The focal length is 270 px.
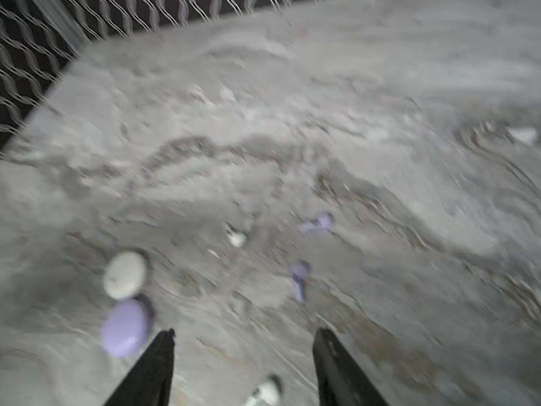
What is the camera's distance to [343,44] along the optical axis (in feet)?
1.370

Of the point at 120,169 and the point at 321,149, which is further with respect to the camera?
the point at 120,169

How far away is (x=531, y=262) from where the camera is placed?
24.0 cm

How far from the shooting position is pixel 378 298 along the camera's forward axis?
24.8 centimetres

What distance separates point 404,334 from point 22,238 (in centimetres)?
49.5

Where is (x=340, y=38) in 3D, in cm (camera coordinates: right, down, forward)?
(10.7, -24.1, 42.7)

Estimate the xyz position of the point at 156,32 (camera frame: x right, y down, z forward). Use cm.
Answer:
(-26.2, -36.5, 58.5)

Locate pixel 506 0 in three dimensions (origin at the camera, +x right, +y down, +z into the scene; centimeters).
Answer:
(31.2, -25.4, 38.6)

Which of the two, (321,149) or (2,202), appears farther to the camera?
(2,202)

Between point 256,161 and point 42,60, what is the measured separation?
66.8 cm

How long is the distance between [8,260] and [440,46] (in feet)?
2.150

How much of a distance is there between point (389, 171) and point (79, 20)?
2.698 ft

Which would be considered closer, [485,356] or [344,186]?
[485,356]

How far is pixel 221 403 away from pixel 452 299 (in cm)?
20.4

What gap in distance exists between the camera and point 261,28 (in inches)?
19.39

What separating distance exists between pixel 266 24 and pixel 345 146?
12.38 inches

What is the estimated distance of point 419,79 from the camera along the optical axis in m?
0.353

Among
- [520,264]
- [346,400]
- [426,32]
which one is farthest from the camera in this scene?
[426,32]

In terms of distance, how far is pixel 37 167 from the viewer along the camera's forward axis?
1.466ft

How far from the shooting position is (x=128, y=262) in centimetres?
29.2

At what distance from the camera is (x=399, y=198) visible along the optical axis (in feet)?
0.939

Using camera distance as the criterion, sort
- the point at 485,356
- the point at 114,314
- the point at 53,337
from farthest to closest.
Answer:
the point at 53,337
the point at 114,314
the point at 485,356

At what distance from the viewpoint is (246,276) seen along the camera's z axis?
0.280 meters
